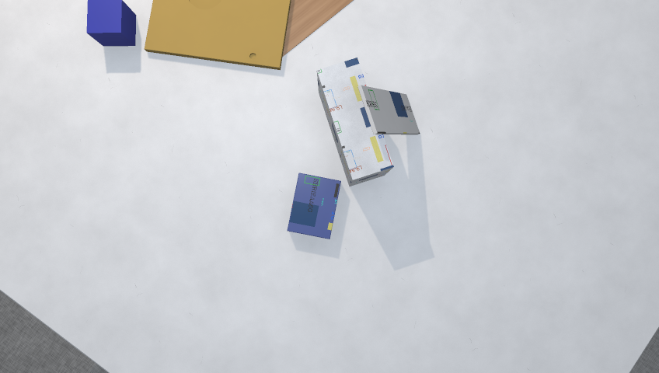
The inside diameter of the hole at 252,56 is 0.8 centimetres.
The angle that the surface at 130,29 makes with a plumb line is 0 deg.
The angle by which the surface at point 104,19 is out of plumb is 90 deg.
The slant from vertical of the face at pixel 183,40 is 90 deg.
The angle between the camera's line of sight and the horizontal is 85 deg.
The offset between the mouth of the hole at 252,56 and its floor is 0.3 centimetres.
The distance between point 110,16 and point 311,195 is 31.3 centimetres.
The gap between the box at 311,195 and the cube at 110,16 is 26.2 centimetres.
